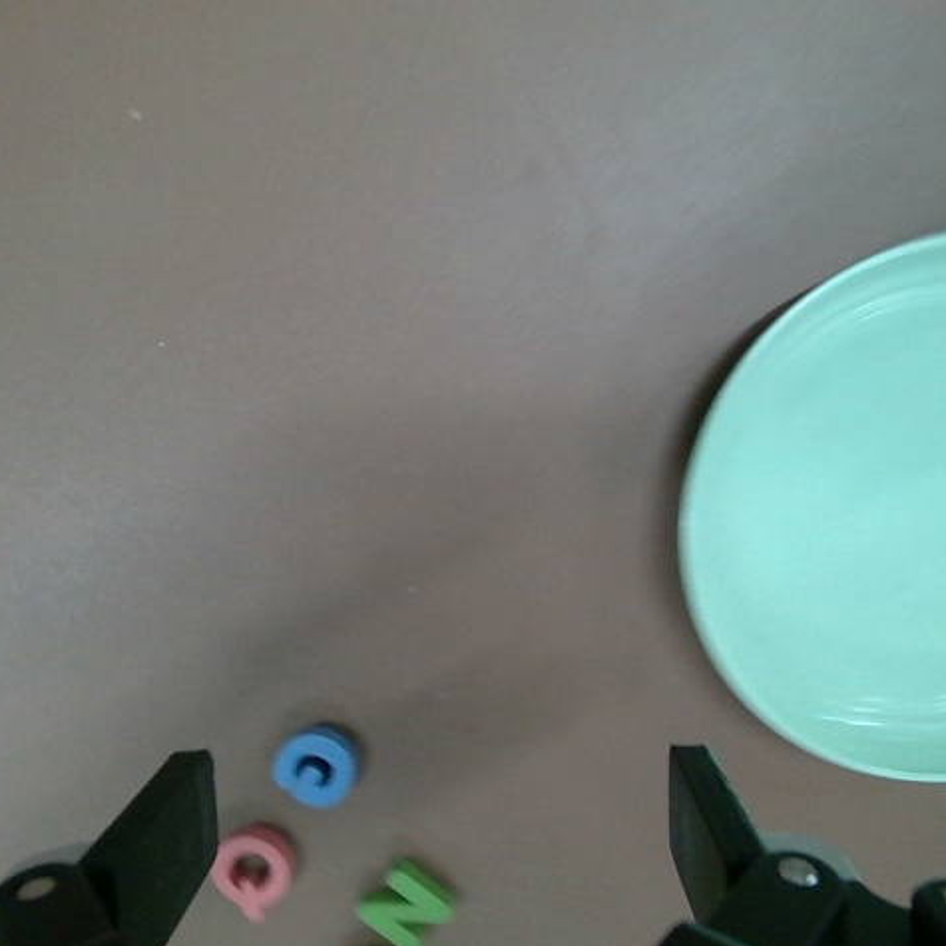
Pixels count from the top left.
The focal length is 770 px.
Q1. teleop check: sideways distance from claw to the pale green round plastic plate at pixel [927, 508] (meters)?
A1. right 0.177

Q2. depth from camera for the pale green round plastic plate
Give it in meters. Just the number.
A2. 0.291

Q3. In the image seen by the wrist camera, must the arm shift upward or downward to aim at the pale green round plastic plate?
A3. up

